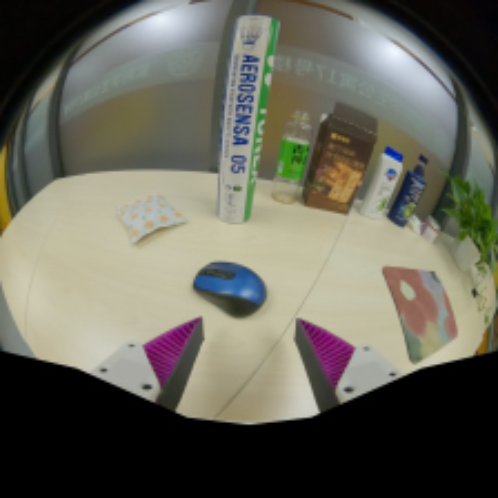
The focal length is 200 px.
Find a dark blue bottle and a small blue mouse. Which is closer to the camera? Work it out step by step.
Dark blue bottle: at (399, 207), depth ≈ 42.6 cm
Small blue mouse: at (236, 290), depth ≈ 21.4 cm
Depths: 21.4 < 42.6
Closer: small blue mouse
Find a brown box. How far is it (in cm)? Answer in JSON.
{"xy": [345, 143], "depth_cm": 31.5}
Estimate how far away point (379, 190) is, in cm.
38.7
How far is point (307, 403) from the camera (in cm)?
15.0
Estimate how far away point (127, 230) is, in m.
0.30
